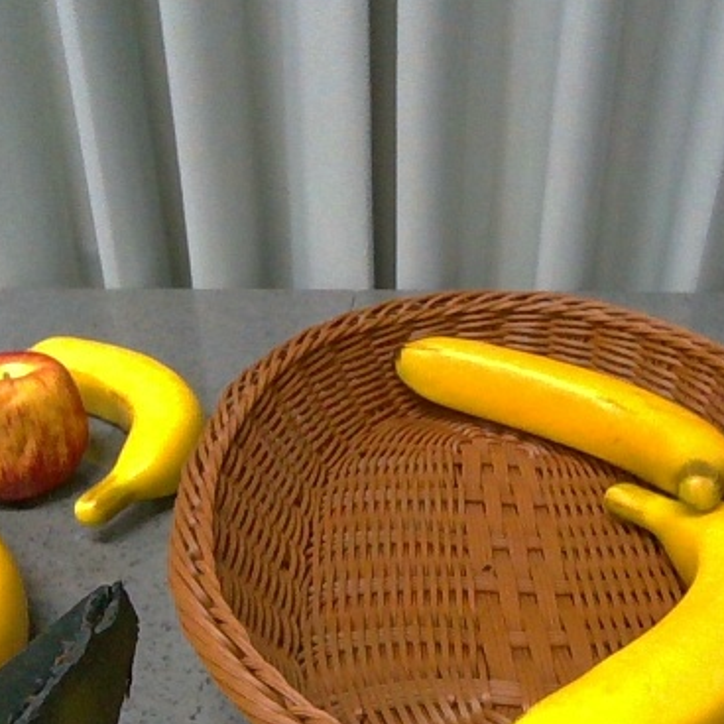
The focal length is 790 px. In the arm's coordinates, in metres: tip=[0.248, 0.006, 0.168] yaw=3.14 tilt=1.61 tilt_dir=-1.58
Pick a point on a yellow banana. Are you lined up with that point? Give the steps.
Yellow banana: at (650, 719)
Where the gripper would land if lowered straight down: below the picture
Offset right in the picture ~ 0.069 m
Offset up in the picture ~ 0.076 m
Picture right, in the arm's axes = (cos(yaw), sin(yaw)) = (cos(3.14), sin(3.14)) = (-1.000, 0.002)
Picture up, in the arm's axes = (-sin(yaw), cos(yaw)) = (-0.002, -1.000)
Move = offset right * picture right + offset up * picture up = 0.069 * (-1.000, 0.002) + 0.076 * (-0.002, -1.000) = (-0.069, -0.076) m
New position = tip + move = (0.248, 0.006) + (-0.069, -0.076) = (0.179, -0.070) m
Length of the move = sqrt((-0.069)**2 + (-0.076)**2) = 0.103 m
Lined up (within 0.02 m)? 0.103 >= 0.02, so no
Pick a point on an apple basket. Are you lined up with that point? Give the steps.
Apple basket: at (396, 565)
Where the gripper would land if lowered straight down: below the picture
Offset right in the picture ~ 0.001 m
Offset up in the picture ~ 0.186 m
Picture right, in the arm's axes = (cos(yaw), sin(yaw)) = (cos(3.14), sin(3.14)) = (-1.000, 0.002)
Picture up, in the arm's axes = (-sin(yaw), cos(yaw)) = (-0.002, -1.000)
Move = offset right * picture right + offset up * picture up = 0.001 * (-1.000, 0.002) + 0.186 * (-0.002, -1.000) = (-0.001, -0.186) m
New position = tip + move = (0.248, 0.006) + (-0.001, -0.186) = (0.247, -0.180) m
Length of the move = sqrt((-0.001)**2 + (-0.186)**2) = 0.186 m
Lined up (within 0.02 m)? 0.186 >= 0.02, so no
